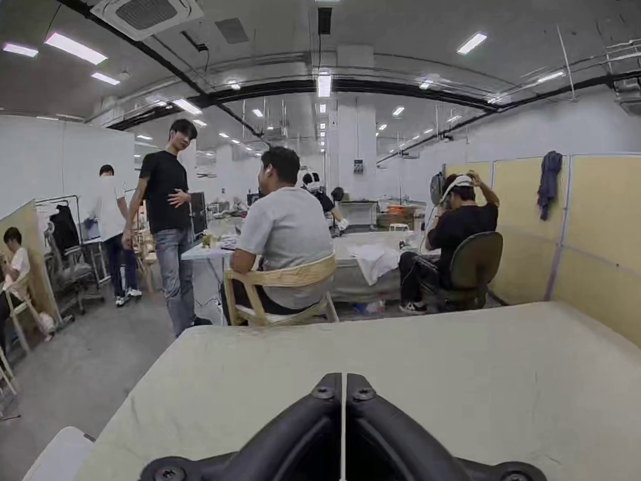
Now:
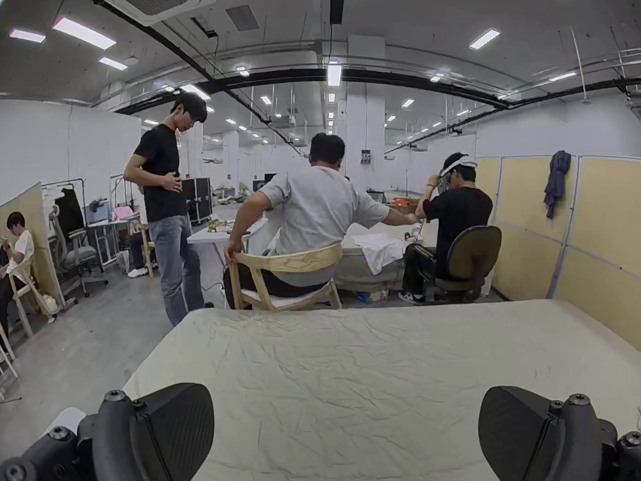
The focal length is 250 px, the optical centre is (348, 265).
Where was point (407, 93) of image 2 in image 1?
[396, 101]
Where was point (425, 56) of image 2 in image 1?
[414, 63]
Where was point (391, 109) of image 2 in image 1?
[382, 117]
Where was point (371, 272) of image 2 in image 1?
[367, 283]
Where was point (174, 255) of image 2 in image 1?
[169, 271]
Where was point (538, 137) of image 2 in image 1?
[529, 138]
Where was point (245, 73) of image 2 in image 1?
[236, 86]
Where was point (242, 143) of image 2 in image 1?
[235, 156]
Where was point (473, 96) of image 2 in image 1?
[463, 101]
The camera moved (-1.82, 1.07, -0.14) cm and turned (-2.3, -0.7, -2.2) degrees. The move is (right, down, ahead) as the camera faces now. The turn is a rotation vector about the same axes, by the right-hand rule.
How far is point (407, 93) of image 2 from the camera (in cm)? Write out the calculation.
In image 1: (396, 101)
Lens distortion: too large to triangulate
Depth by eye ≈ 622.4 cm
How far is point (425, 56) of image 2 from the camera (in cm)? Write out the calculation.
In image 1: (414, 63)
Lens distortion: too large to triangulate
Depth by eye ≈ 542.9 cm
